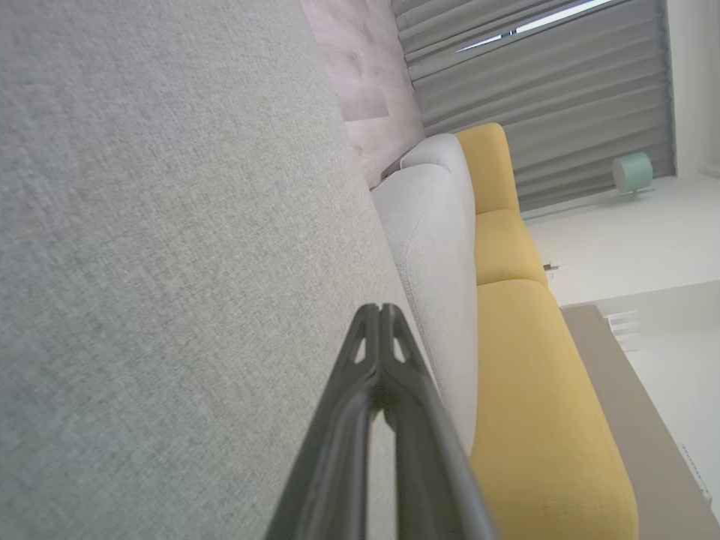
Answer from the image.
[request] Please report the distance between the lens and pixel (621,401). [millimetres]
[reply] 1200 millimetres
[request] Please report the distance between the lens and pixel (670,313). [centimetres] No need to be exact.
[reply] 171 centimetres
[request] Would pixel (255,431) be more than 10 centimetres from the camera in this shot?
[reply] yes
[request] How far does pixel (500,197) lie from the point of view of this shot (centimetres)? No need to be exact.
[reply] 265 centimetres
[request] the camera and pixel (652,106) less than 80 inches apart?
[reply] no
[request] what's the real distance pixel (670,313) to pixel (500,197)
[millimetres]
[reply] 1307 millimetres
